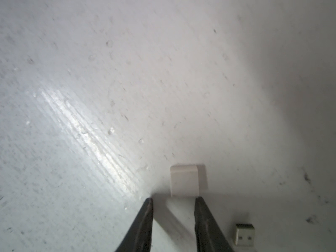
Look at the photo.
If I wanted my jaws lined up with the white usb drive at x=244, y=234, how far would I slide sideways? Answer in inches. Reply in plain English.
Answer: The horizontal offset in the image from the tool tip to the white usb drive at x=244, y=234 is 1.8 inches right.
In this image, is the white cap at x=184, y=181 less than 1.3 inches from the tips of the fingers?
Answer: yes
